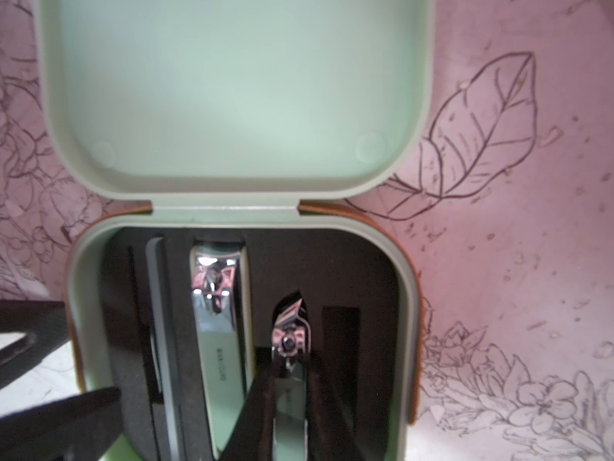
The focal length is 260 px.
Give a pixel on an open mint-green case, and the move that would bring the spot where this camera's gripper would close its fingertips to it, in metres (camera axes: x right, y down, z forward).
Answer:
(408, 319), offset (0.035, -0.025, -0.017)

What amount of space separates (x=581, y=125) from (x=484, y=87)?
0.098 feet

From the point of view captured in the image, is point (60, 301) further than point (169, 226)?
Yes

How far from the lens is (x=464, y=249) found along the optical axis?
0.090 m

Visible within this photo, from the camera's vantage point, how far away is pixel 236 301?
3.10 inches

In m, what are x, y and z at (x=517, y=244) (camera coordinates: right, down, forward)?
(0.068, 0.004, 0.088)

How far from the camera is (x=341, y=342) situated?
8.4cm

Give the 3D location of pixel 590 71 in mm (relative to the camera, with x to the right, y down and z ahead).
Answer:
(80, -42, 77)

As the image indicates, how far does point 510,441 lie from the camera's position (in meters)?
0.104

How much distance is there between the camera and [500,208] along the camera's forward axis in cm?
8.6

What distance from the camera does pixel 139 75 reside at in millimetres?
73

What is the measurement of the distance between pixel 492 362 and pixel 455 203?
0.185ft

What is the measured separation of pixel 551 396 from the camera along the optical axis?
0.326 ft

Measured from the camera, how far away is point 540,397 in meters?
0.100

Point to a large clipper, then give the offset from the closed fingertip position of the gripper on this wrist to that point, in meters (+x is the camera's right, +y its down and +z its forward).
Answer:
(218, 339), offset (-0.023, -0.016, -0.014)

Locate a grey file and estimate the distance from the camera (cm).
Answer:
(159, 318), 8.2 cm

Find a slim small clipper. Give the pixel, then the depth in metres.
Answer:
(289, 343), 0.083 metres

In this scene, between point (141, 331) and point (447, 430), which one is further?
point (447, 430)

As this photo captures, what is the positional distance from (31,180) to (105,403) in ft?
0.272

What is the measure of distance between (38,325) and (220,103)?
102mm
